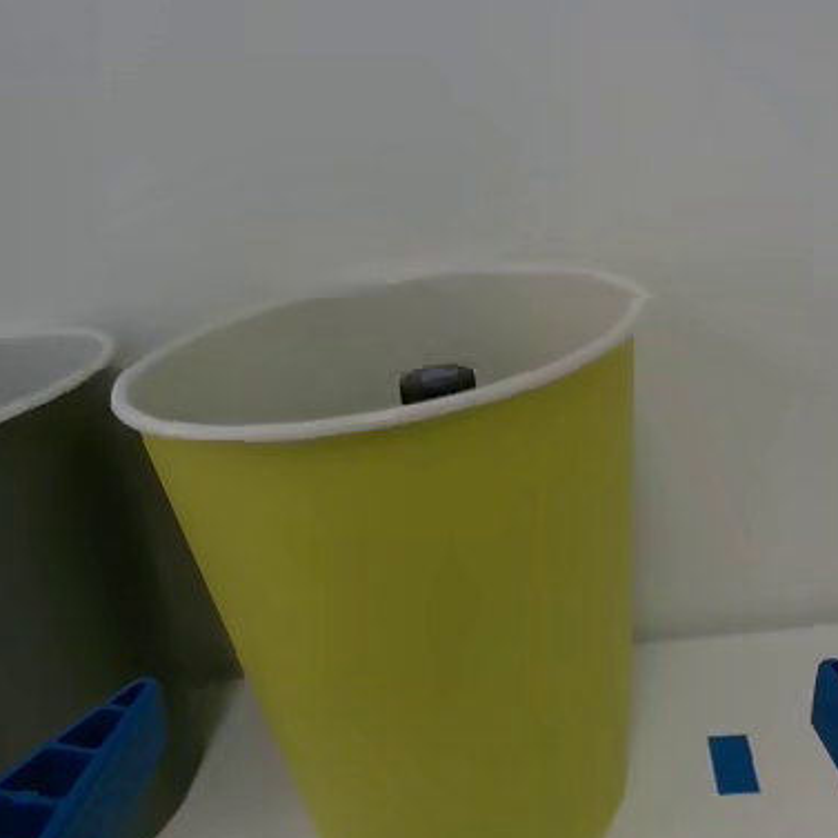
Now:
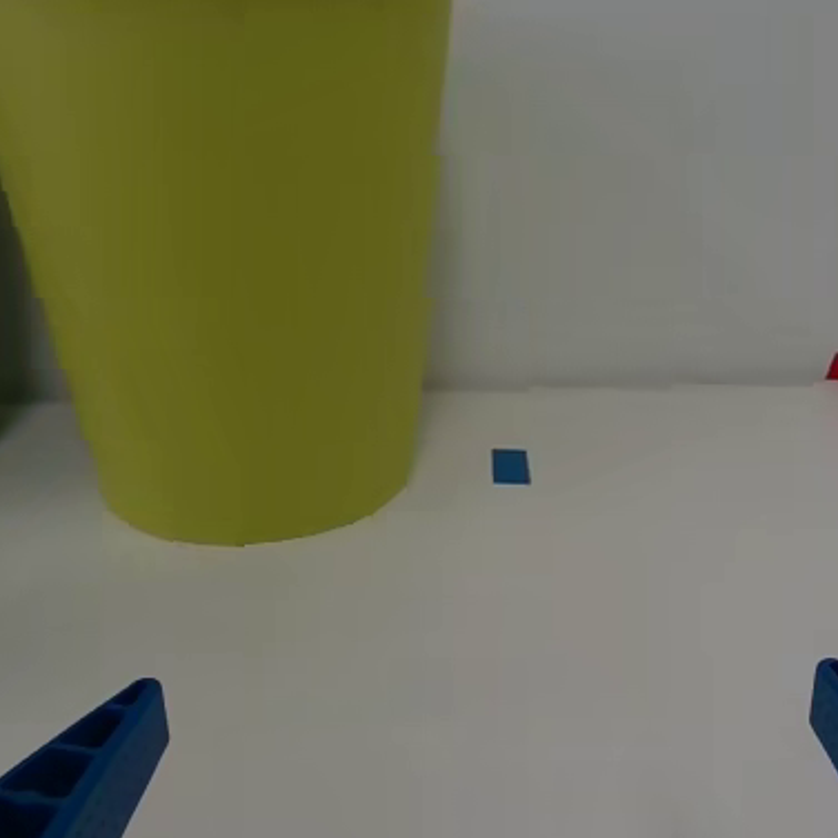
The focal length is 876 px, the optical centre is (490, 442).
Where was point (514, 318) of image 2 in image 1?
[713, 564]
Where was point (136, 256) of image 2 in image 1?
[341, 669]
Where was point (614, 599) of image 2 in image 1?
out of view
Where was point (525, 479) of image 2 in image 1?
[752, 784]
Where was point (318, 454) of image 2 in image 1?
[535, 813]
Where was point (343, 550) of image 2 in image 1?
out of view
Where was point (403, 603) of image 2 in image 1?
out of view
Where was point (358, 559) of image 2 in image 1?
out of view
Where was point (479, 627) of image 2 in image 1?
out of view
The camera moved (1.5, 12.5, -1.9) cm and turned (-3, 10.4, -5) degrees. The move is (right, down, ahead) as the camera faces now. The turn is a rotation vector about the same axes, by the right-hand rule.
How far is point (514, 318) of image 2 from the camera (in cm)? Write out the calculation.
Match in image 1: (713, 564)
Lens distortion: small
With the camera's turn undone = (713, 564) rotated by (3, -10.4, 5) degrees = (540, 526)
Parallax in y = 526 - 318 = 208 px
Pixels from centre = 526 - 442 = 84 px
Depth = (focal length * move down - pixels from centre * move ahead) / parallax = (876 * 12.5 - 84 * (-1.9)) / 208 = (10950 - (-159.6)) / 208 = 11109.6 / 208 = 53.4 cm
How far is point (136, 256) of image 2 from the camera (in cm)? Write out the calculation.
Match in image 1: (341, 669)
Lens distortion: small
With the camera's turn undone = (341, 669) rotated by (3, -10.4, 5) degrees = (155, 609)
Parallax in y = 609 - 256 = 353 px
Pixels from centre = 609 - 442 = 167 px
Depth = (focal length * move down - pixels from centre * move ahead) / parallax = (876 * 12.5 - 167 * (-1.9)) / 353 = (10950 - (-317.3)) / 353 = 11267.3 / 353 = 31.9 cm
